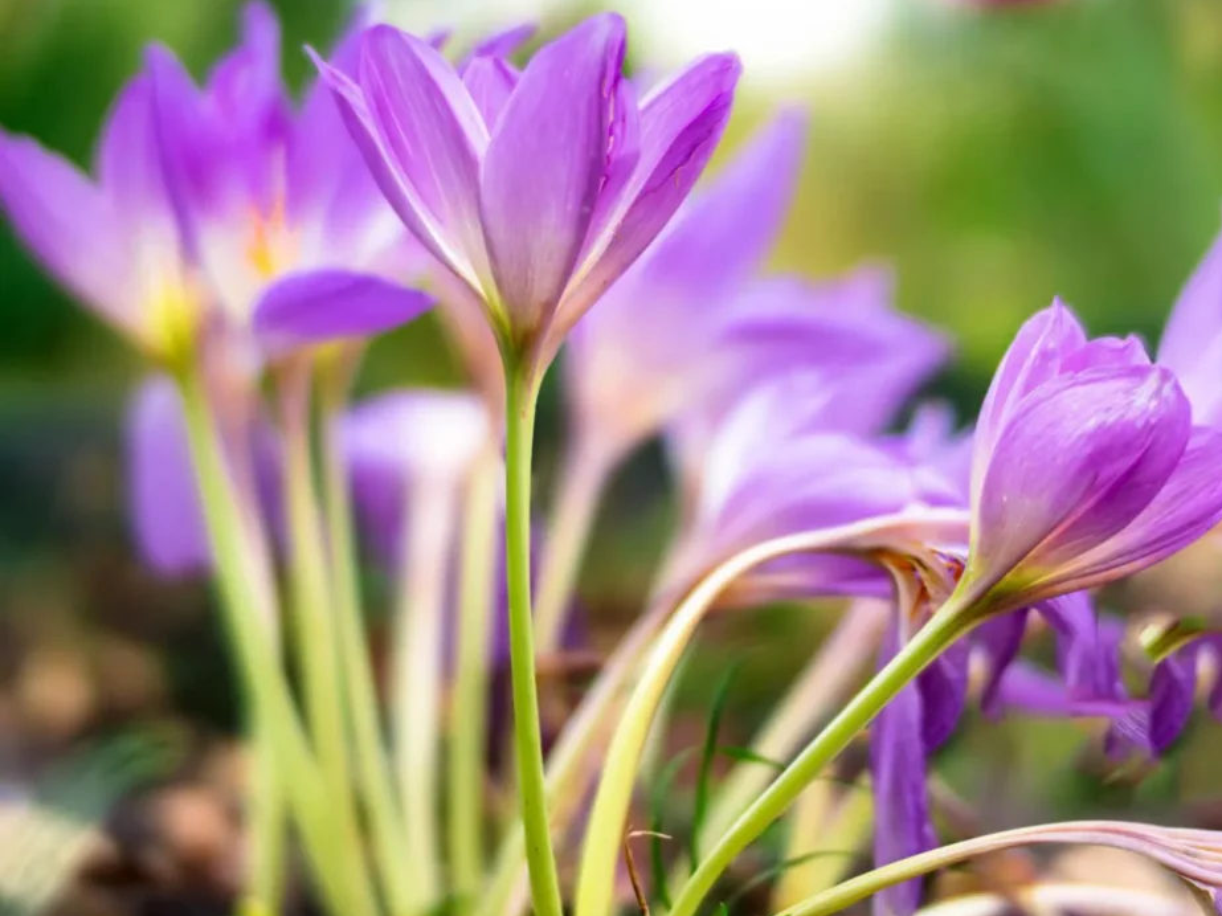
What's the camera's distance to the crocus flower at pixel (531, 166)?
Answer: 353 mm.
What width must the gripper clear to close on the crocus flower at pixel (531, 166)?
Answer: 52 mm.
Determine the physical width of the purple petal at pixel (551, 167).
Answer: 18 mm.
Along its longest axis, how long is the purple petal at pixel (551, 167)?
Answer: 47 mm.
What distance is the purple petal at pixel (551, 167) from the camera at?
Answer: 353 mm.
